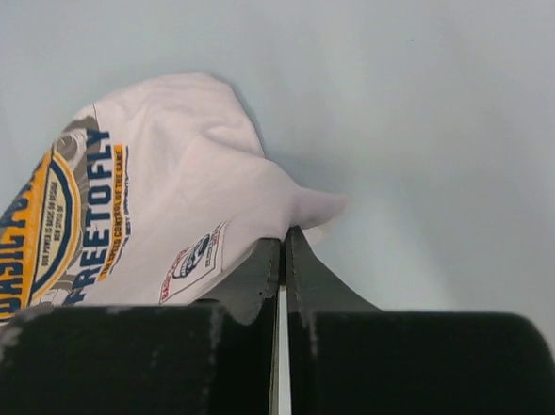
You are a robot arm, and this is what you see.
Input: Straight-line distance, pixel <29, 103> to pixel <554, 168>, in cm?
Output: Just about 65.1 cm.
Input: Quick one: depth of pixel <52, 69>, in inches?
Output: Roughly 20.8 in.
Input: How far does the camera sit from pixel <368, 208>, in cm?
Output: Roughly 33.3 cm.
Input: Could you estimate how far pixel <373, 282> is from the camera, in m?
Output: Somewhere near 0.331 m.
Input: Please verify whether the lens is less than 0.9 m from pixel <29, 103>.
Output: Yes.
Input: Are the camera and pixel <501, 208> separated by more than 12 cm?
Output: Yes.
